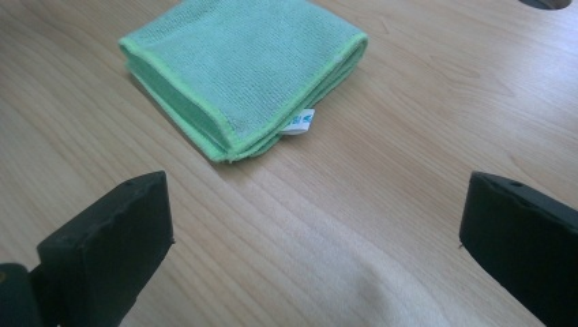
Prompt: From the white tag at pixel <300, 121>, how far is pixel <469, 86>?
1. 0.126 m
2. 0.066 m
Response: 1.

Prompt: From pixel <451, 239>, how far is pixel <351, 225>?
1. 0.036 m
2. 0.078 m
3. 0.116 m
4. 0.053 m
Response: 4.

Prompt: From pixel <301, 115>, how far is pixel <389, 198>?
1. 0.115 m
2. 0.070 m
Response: 2.

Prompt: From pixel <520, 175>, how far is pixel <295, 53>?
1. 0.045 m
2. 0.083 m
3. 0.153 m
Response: 3.

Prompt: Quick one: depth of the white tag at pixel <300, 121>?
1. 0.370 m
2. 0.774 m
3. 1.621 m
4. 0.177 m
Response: 4.

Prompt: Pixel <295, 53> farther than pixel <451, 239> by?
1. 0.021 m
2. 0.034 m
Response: 2.

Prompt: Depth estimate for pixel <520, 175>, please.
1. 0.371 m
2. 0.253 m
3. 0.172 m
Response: 3.

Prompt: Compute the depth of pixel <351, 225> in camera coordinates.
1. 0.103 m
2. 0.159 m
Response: 2.

